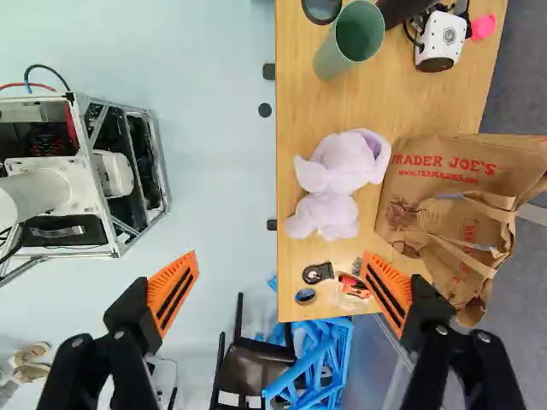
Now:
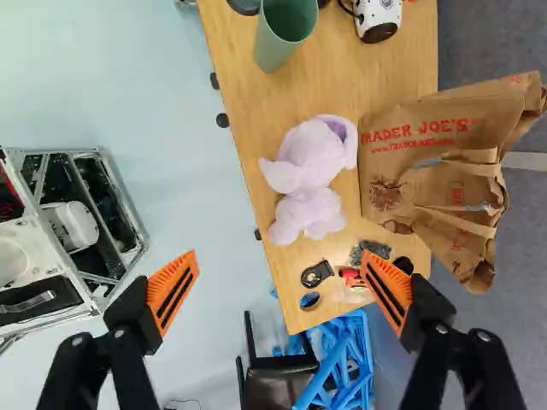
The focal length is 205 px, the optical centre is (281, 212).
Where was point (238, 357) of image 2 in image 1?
[223, 333]
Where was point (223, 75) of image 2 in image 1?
[281, 74]
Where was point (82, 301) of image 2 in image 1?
[106, 242]
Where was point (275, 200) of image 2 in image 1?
[299, 195]
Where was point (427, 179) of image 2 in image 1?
[445, 211]
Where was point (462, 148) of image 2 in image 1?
[484, 190]
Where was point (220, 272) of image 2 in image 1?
[227, 251]
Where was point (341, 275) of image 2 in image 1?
[340, 280]
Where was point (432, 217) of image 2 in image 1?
[440, 247]
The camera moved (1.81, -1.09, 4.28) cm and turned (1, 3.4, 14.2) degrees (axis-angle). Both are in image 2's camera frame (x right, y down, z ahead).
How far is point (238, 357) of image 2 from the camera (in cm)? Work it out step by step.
Match in image 1: (223, 333)
Lens distortion: small
Corrected for the turn = (223, 333) rotated by (-1, -3.4, -14.2) degrees = (242, 352)
Disparity in y = 352 − 357 = -5 px, too small to triangulate
Depth by eye ≈ 148.5 cm
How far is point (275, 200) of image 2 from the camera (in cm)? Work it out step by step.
Match in image 1: (299, 195)
Lens distortion: small
Corrected for the turn = (299, 195) rotated by (-1, -3.4, -14.2) degrees = (283, 196)
Disparity in x = 283 − 275 = 8 px, too small to triangulate
Depth by eye ≈ 52.5 cm
